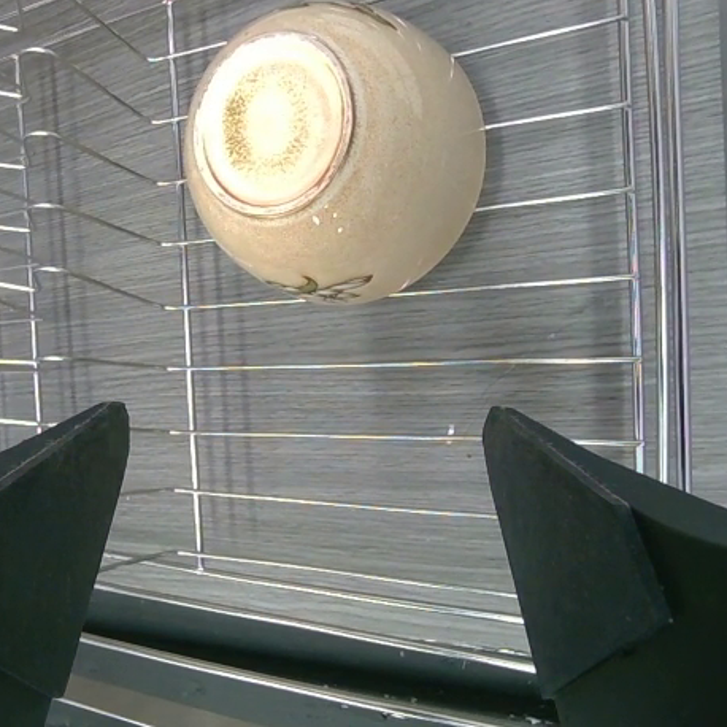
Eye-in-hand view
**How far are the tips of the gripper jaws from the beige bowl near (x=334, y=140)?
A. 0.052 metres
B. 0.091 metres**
B. 0.091 metres

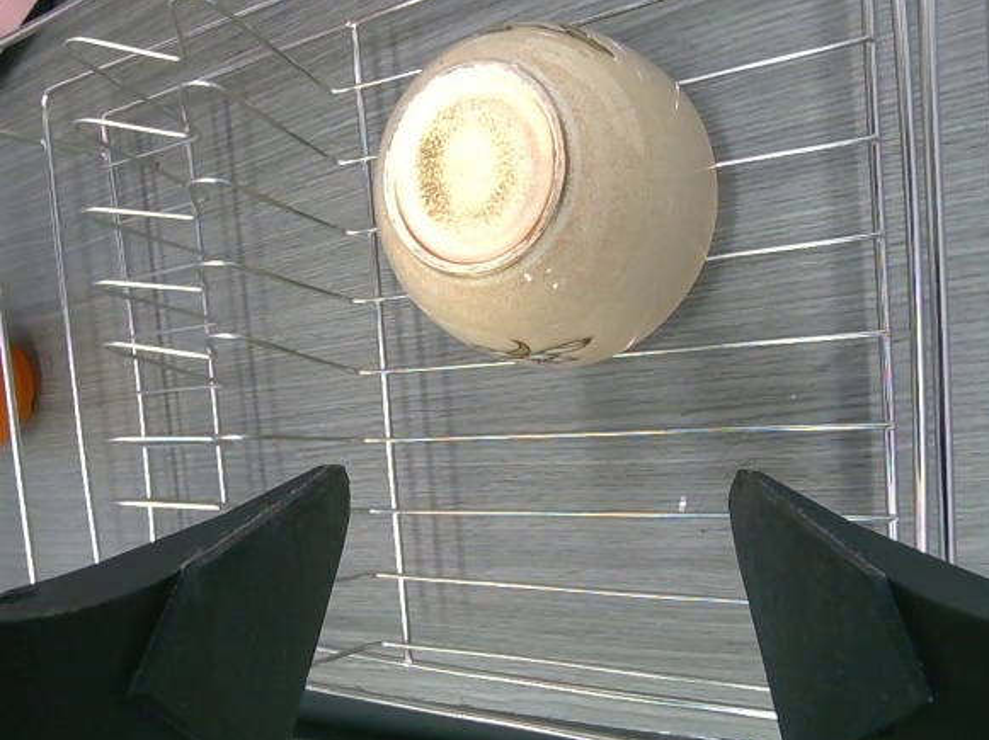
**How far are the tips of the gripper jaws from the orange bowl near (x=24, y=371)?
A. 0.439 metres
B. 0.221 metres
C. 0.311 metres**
A. 0.439 metres

